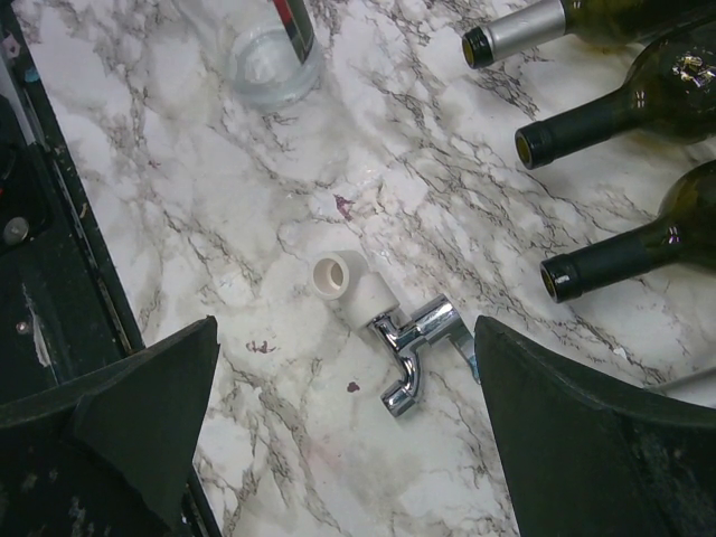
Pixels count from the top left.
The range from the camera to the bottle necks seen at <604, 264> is 26.4 cm.
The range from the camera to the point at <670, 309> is 29.5 cm.
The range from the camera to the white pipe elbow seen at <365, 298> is 30.3 cm.
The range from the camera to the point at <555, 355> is 10.2 cm.
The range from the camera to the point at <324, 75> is 40.9 cm.
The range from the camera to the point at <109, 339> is 38.3 cm.
